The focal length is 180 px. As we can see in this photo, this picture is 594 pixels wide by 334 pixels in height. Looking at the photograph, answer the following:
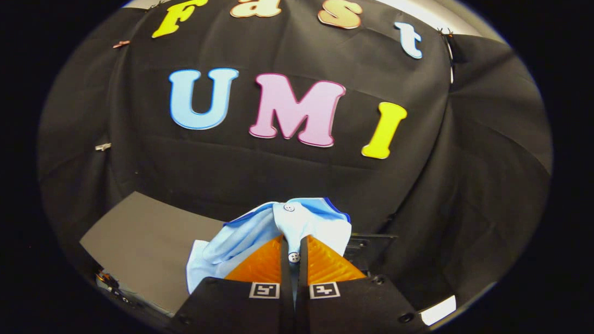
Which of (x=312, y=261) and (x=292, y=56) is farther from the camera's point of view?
(x=292, y=56)

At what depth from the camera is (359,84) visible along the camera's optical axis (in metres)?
0.601

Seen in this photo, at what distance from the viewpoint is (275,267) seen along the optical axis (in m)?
0.087

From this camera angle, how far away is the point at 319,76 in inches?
22.88

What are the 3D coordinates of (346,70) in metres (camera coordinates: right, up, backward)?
(0.192, 0.422, -0.573)

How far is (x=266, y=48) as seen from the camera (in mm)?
514

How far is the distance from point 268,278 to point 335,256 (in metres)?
0.045

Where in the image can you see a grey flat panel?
[151,243]

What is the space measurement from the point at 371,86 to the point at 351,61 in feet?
0.474

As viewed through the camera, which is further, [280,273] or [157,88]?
[157,88]

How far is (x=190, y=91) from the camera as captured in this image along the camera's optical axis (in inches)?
22.07

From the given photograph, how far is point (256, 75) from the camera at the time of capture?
56.6cm

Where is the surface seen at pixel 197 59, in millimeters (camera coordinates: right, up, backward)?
(-395, 486, -493)

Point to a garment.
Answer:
(292, 222)

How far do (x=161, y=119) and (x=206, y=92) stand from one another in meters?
0.263

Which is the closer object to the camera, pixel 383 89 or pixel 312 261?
pixel 312 261

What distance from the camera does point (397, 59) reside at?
538 millimetres

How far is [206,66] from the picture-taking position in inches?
20.44

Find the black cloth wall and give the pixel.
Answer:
(292, 167)

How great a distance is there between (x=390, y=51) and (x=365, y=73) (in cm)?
19.8
